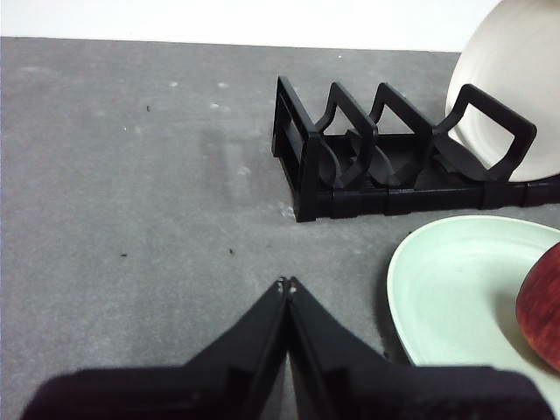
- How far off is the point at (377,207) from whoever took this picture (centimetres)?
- 33.6 centimetres.
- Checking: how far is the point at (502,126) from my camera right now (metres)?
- 0.358 metres.
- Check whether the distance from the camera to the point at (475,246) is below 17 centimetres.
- No.
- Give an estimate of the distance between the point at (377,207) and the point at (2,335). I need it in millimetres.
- 271 millimetres.
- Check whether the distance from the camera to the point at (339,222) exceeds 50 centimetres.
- No.
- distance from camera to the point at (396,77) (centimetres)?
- 63.4 centimetres.
